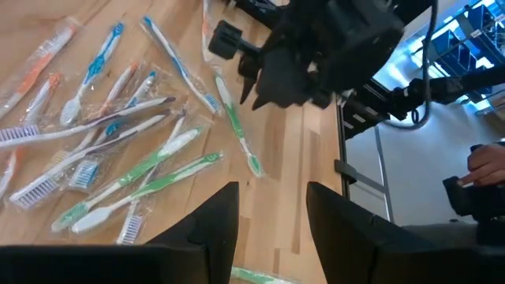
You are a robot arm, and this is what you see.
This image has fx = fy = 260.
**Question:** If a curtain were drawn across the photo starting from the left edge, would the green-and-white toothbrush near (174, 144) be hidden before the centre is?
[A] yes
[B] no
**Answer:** [A]

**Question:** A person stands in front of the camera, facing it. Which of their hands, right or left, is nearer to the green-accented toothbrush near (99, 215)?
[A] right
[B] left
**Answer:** [A]

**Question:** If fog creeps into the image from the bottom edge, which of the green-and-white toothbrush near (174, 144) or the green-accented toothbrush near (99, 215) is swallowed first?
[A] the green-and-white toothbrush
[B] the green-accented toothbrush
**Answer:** [B]

